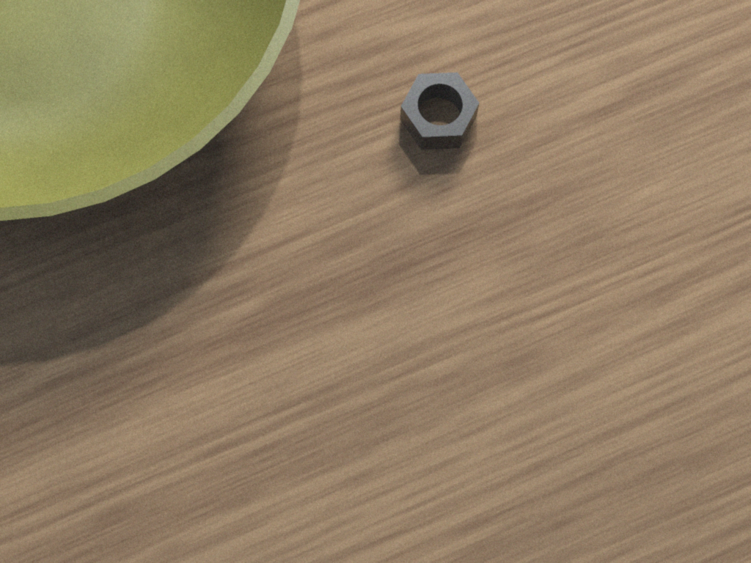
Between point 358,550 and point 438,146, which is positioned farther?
point 438,146

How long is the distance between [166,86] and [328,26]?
4.3 centimetres

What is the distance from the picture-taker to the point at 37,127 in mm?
393

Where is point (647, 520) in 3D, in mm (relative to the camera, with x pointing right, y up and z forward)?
(61, -53, 372)

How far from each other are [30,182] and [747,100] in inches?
6.74

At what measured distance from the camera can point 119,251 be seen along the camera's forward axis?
38.9 centimetres

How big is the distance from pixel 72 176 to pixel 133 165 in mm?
15

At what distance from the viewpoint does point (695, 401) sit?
38.0 centimetres

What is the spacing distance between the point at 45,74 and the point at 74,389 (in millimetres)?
77

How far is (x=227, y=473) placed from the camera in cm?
37.4

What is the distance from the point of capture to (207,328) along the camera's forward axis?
1.259ft

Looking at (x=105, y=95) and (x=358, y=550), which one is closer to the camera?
(x=358, y=550)

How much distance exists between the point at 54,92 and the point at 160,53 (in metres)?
0.027

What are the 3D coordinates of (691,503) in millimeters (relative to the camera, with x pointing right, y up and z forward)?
(71, -50, 373)

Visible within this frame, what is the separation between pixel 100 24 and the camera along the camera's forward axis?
0.401 meters

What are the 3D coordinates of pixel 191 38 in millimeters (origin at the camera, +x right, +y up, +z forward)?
(-44, 58, 398)

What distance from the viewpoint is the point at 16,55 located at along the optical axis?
399mm

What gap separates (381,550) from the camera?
14.54 inches

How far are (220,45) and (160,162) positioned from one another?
42 millimetres

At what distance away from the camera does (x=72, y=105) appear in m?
0.395

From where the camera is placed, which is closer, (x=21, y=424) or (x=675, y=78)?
(x=21, y=424)
